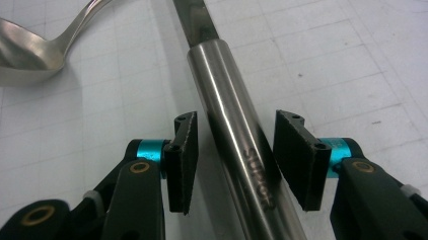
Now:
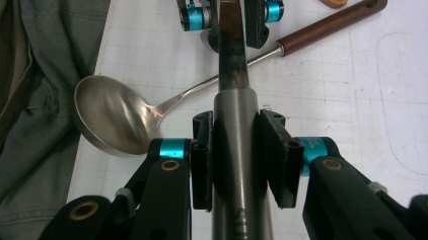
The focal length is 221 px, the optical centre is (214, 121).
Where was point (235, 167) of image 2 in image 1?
moved
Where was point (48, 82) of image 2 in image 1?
out of view
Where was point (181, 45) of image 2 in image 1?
out of view
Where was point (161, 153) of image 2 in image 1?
on the gripper
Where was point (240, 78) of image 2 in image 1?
moved
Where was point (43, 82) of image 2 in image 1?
out of view
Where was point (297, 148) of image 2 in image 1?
on the gripper
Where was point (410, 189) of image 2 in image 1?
out of view
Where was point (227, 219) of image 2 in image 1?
on the gripper
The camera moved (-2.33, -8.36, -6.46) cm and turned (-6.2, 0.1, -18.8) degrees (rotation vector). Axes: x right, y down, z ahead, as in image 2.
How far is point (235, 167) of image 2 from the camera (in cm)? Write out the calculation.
In image 1: it moved, so can't triangulate
Estimated depth ≈ 7.8 cm
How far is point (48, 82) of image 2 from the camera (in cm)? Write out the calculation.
In image 1: out of view, so can't triangulate
Estimated depth ≈ 26.6 cm
